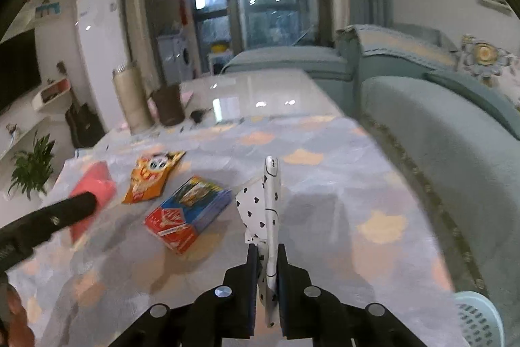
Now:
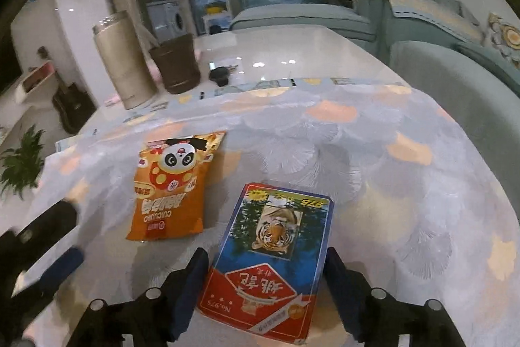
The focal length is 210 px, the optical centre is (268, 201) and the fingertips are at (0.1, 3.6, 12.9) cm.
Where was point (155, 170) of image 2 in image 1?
[144, 170]
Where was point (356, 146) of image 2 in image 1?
[260, 157]
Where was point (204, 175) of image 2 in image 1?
[167, 173]
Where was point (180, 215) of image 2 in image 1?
[150, 190]
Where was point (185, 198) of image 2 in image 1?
[154, 184]
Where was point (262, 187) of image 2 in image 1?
[198, 177]
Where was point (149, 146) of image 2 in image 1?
[143, 157]
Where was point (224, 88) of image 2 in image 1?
[197, 125]
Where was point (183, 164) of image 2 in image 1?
[159, 167]
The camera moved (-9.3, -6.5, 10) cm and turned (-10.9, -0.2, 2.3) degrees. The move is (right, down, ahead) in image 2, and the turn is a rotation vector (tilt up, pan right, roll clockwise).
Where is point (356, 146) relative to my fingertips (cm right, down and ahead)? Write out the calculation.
Match in image 1: (260, 157)
Lens distortion: too large to triangulate
Depth ≈ 17.2 cm
Right of the camera ≈ 8.0 cm
Down from the camera ≈ -5.0 cm
Offset = (right, down, depth) - fingertips = (8.0, -5.0, 17.2) - (0.1, 3.6, 12.9) = (7.9, -8.6, 4.3) cm
Between the fingers? no
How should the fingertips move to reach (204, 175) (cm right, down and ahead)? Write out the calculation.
Match in image 1: (167, 173)
Lens distortion: too large to triangulate
Depth ≈ 15.7 cm
Right of the camera = (x - centre x) * depth / focal length = (204 - 268) * 15.7 / 210 = -4.8 cm
Down from the camera = (y - centre y) * depth / focal length = (175 - 201) * 15.7 / 210 = -1.9 cm
Offset = (right, down, depth) - fingertips = (-4.8, -1.9, 15.7) - (0.1, 3.6, 12.9) = (-4.9, -5.5, 2.8) cm
Between the fingers? no
